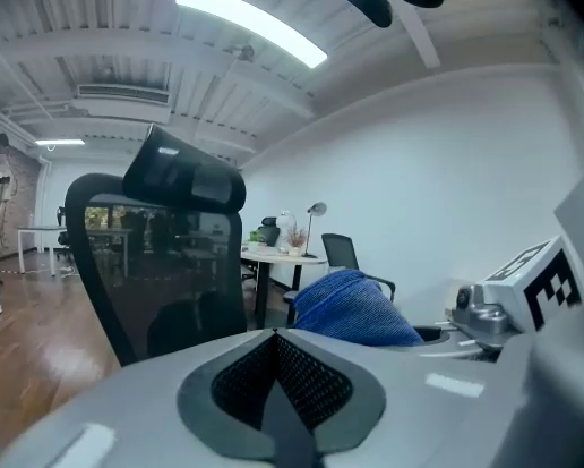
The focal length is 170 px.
- the spot at pixel (316, 90) distance from lens (m): 2.11
- estimated 3D distance, the spot at pixel (291, 280) to the spot at pixel (301, 257) (m): 1.38
- Distance (the spot at pixel (419, 210), the spot at pixel (378, 230)) (m): 0.44
- measured depth of the spot at pixel (419, 210) (m): 1.40
- real distance the spot at pixel (386, 197) to the spot at pixel (316, 90) (m): 1.86
- the spot at pixel (386, 197) depth from viewpoint (m): 1.65
